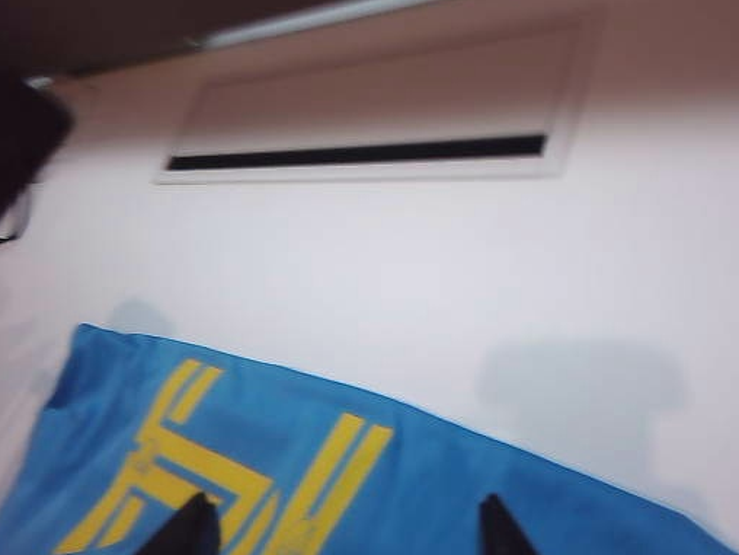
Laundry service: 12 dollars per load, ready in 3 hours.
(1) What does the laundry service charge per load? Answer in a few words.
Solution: 12 dollars
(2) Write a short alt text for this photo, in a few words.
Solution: Blue fabric with yellow markings on white surface
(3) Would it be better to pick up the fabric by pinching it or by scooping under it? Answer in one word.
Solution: Pinching
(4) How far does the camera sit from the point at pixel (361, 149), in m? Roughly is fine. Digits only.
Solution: 0.46
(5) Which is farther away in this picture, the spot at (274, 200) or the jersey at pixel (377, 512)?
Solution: spot at (274, 200)
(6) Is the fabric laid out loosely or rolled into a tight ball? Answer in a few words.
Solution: Laid out loosely
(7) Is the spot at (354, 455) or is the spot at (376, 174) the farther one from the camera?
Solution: spot at (376, 174)
